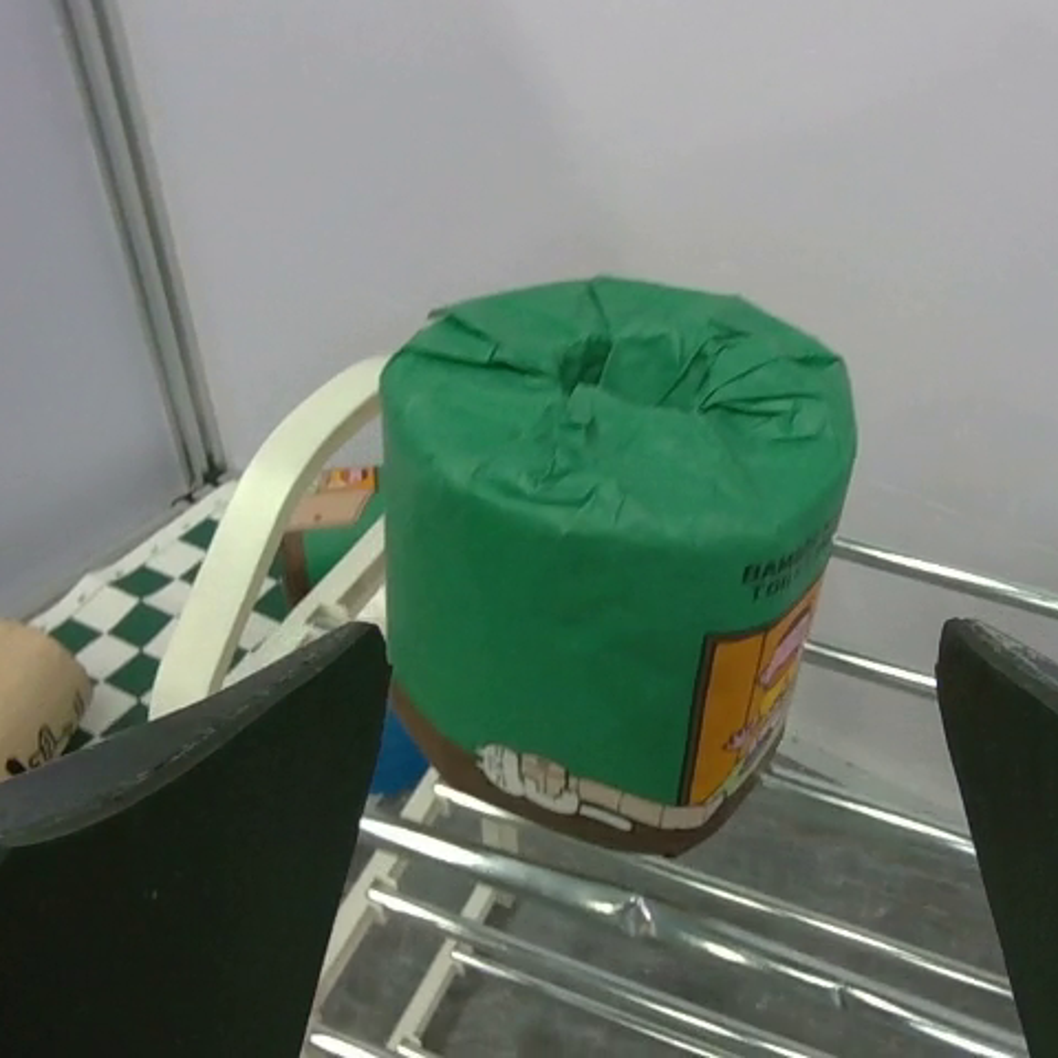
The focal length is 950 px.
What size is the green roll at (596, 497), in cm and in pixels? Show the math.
Real span ≈ 14.0 cm
Edge pixels: (513, 807), (654, 285)
Span in pixels = √((654 − 513)² + (807 − 285)²) = 541 px
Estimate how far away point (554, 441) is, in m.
0.199
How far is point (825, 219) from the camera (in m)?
0.524
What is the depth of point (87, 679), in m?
0.641
